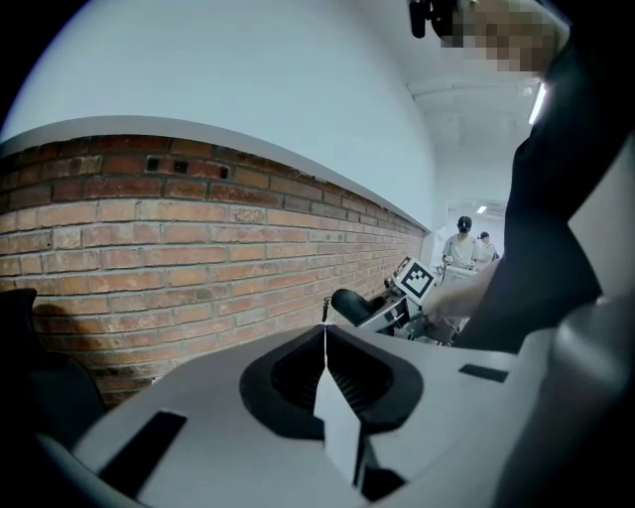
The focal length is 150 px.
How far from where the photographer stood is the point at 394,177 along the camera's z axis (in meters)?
0.785

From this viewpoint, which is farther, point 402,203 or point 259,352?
point 402,203

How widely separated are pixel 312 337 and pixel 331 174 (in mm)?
513

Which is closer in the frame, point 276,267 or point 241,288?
point 241,288

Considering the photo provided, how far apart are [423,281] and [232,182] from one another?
1.759 ft

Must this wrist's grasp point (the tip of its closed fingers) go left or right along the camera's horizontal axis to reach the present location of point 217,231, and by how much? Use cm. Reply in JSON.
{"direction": "left", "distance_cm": 29.7}

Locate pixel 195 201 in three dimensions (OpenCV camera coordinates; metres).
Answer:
(-0.329, -0.139, 0.323)

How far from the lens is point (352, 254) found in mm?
863

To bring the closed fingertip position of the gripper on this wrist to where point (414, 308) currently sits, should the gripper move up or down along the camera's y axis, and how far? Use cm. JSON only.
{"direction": "down", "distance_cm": 5.2}

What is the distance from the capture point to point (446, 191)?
2161 millimetres

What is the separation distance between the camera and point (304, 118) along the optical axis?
33.5 cm

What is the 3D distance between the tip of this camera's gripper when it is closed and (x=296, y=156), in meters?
0.415

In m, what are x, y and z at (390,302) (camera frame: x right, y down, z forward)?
(0.144, 0.098, 0.278)

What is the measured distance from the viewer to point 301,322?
26.35 inches

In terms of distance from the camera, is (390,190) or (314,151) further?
(390,190)

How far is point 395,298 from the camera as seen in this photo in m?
0.274

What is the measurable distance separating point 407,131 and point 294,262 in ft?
4.366

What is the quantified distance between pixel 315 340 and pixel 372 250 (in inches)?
39.99

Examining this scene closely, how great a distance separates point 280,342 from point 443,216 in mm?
3274

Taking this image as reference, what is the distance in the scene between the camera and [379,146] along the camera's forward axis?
62.4 cm

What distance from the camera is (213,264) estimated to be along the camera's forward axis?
0.385 meters

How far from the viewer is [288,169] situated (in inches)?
19.20

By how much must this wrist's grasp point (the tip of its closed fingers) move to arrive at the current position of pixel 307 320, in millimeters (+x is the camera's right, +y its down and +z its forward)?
(-67, 277, 585)

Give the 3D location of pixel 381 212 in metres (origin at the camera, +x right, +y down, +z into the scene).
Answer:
(0.453, -0.298, 1.025)

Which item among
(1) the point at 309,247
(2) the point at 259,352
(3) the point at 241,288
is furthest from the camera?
(1) the point at 309,247

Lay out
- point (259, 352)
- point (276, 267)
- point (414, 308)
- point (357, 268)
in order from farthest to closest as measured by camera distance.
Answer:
point (357, 268), point (276, 267), point (414, 308), point (259, 352)

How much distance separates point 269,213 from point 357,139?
17.86 inches
